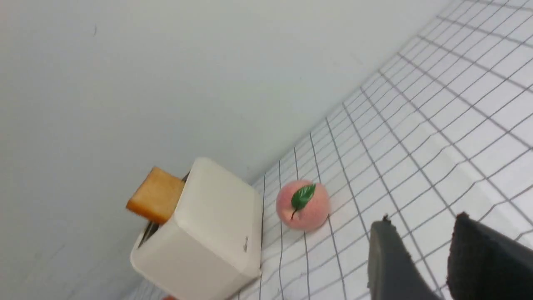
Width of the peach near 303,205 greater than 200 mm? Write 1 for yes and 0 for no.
0
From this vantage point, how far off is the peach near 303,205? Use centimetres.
49.0 cm
